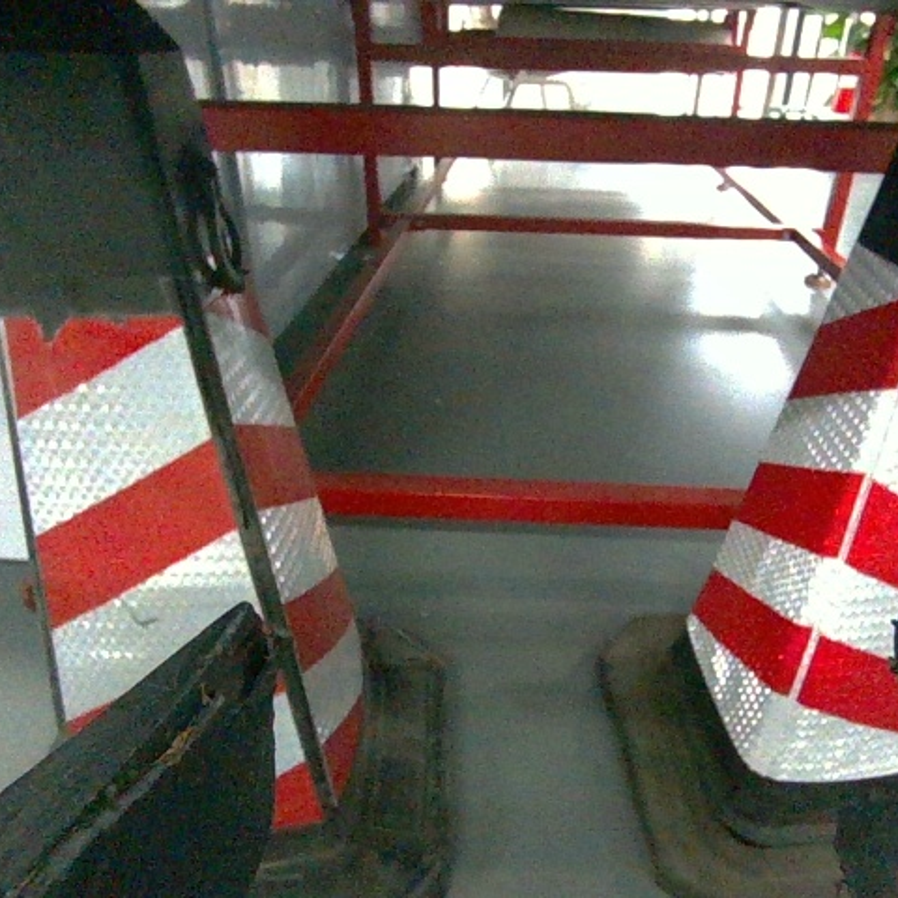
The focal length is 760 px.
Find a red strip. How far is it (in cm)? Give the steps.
Position in the image: (174, 513)
Edge pixels: (110, 496), (153, 573)
Size in pixels = √((153 - 110)² + (573 - 496)²) = 88 px
True size ≈ 5.4 cm
Distance = focal length × true size / size in pixels = 760 × 5.4 / 88 = 46.6 cm
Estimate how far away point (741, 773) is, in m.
0.650
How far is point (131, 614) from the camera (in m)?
0.475
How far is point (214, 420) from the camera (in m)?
0.431
